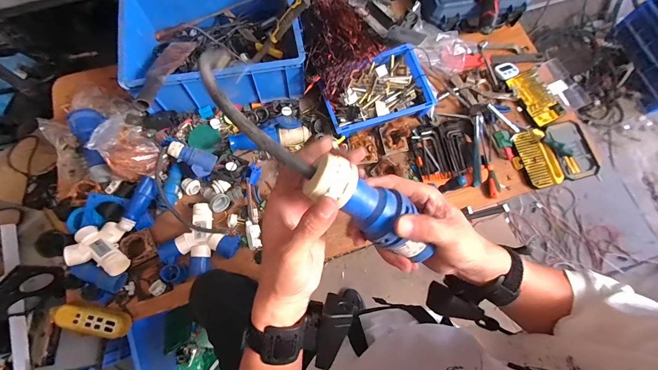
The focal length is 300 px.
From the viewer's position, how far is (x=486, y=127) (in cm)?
98.1

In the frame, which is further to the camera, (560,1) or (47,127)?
(560,1)

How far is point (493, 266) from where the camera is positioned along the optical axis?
29.8cm

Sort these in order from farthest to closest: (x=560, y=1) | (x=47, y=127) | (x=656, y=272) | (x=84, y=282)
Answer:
(x=560, y=1)
(x=656, y=272)
(x=47, y=127)
(x=84, y=282)

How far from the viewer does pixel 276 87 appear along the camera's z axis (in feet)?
2.971

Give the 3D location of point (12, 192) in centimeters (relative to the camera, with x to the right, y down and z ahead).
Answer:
(-117.9, 3.0, 112.8)

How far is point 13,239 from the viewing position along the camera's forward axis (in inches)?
41.53

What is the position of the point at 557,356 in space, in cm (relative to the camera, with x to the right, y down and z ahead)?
(23.3, 17.5, 30.9)

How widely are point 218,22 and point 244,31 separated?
0.437ft

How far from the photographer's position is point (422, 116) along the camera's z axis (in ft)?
3.205

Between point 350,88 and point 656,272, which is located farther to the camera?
point 656,272

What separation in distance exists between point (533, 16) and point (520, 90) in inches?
58.49

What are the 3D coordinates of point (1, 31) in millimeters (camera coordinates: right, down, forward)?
(-1510, -707, 1400)

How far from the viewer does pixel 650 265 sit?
5.663 feet

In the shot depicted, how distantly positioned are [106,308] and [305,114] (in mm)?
750

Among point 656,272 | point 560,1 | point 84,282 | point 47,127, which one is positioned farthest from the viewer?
point 560,1

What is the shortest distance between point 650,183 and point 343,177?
273.5 cm

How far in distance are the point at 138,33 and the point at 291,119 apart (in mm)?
538

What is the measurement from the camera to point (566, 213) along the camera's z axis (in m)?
1.770

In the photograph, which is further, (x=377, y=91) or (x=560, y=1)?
(x=560, y=1)

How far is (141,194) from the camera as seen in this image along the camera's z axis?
2.666 ft

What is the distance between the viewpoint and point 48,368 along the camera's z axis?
96.9 cm

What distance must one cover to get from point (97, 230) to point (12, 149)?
0.798 meters
